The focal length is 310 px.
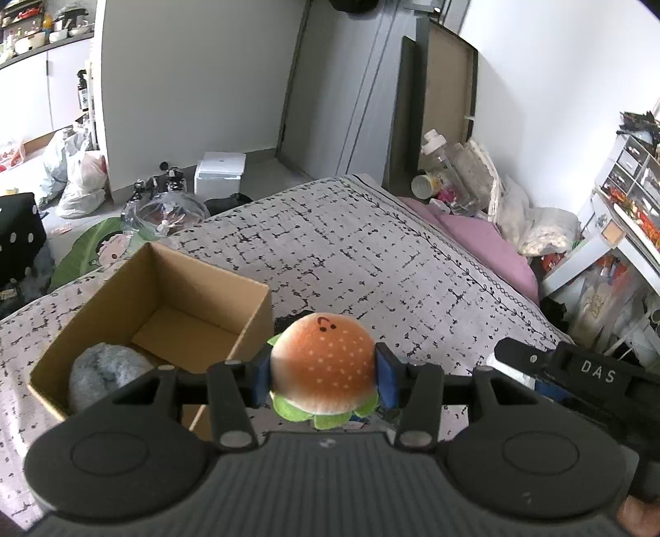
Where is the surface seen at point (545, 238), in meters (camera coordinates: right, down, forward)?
(0.500, -0.085, 0.565)

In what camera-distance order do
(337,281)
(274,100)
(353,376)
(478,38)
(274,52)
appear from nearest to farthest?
(353,376) → (337,281) → (478,38) → (274,52) → (274,100)

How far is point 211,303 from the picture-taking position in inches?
12.28

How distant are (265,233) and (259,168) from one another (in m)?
1.188

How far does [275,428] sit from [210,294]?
152mm

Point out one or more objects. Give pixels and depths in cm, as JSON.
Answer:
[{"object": "white box", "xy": [219, 172], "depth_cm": 116.2}, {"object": "pink pillow", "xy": [490, 244], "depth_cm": 57.4}, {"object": "bed", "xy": [371, 247], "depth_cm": 48.6}]

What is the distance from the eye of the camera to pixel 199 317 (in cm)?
33.6

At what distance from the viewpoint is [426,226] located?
21.83 inches

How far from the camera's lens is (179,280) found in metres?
0.305

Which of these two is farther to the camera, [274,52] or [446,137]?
[274,52]

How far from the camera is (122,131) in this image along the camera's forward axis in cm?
92.5

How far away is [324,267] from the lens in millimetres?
439

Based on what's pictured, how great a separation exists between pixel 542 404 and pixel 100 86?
132.1 centimetres

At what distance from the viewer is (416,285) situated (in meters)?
0.446

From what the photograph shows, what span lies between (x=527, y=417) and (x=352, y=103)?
1326 mm

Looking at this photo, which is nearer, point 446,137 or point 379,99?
point 446,137

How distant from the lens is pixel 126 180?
1084 millimetres

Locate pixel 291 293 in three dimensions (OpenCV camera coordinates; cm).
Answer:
(-4.5, 2.4, 40.0)
